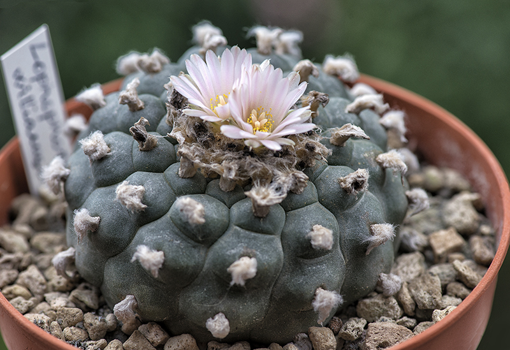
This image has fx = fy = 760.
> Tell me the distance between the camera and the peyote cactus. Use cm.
~18.0 cm.
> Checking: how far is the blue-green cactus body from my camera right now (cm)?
~17.6 cm.
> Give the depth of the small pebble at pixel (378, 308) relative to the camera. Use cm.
~19.5 cm.
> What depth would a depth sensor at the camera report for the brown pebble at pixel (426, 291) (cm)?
~19.9 cm.
